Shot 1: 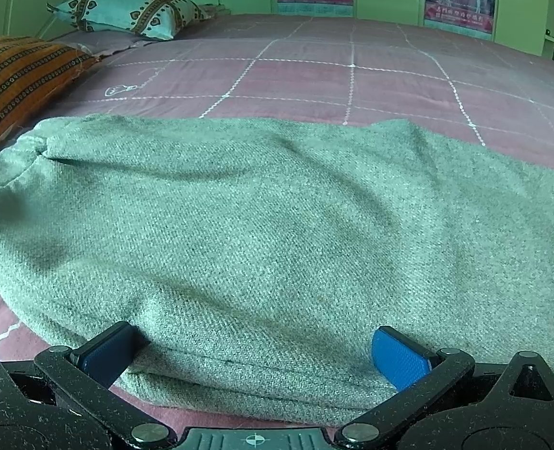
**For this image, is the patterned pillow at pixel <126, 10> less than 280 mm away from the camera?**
No

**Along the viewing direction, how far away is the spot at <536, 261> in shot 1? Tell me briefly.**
Around 169 mm.

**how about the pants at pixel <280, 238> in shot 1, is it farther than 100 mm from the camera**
Yes

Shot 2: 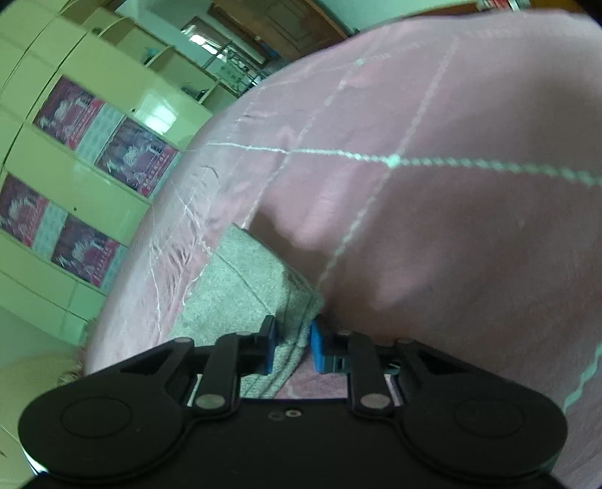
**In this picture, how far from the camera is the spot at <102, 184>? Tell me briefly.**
The camera is 1438 mm from the spot at <102, 184>.

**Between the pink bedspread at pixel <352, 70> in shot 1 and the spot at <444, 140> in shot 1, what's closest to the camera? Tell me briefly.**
The spot at <444, 140> in shot 1 is nearer the lens.

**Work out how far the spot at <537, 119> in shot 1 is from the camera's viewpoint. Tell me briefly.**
Roughly 376 mm.

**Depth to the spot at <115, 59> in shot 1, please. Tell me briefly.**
599 mm, roughly.

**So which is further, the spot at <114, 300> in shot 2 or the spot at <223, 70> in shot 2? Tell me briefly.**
Farther: the spot at <223, 70> in shot 2

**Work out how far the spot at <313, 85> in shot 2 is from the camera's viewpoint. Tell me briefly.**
It's roughly 317 mm from the lens.

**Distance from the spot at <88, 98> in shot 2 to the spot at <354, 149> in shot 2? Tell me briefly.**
Estimated: 1915 mm.

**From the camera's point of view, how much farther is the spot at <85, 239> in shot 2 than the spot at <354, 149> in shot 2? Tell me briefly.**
It's 1284 mm farther away.

